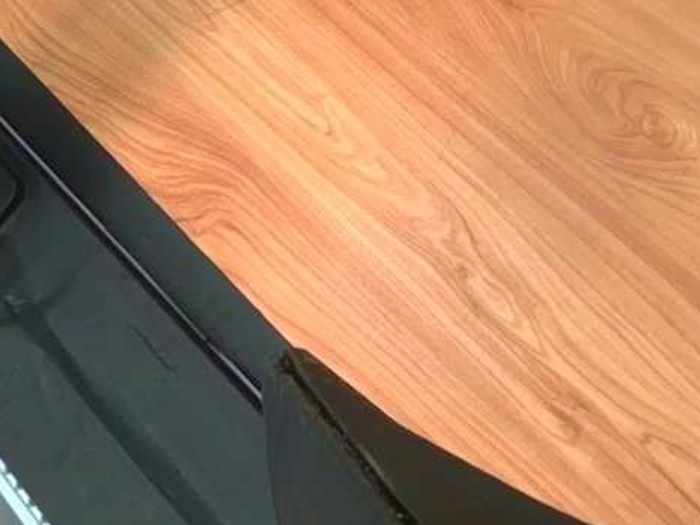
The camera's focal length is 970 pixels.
Work out how far the spot at pixel 98,369 is from the camera's viewpoint. In inches, please. Around 18.3 inches
What's the camera depth reading for the spot at pixel 667,116? In inches, please. Around 16.4 inches
Estimate how far from the lens the spot at pixel 486,360 is. In inches, please. Around 16.6 inches
How far off is the spot at pixel 488,426 from whoever took this picture? In inches, please. Around 16.4 inches
Depth of the spot at pixel 691,175 from the viewer? In inches, please. Around 16.2 inches
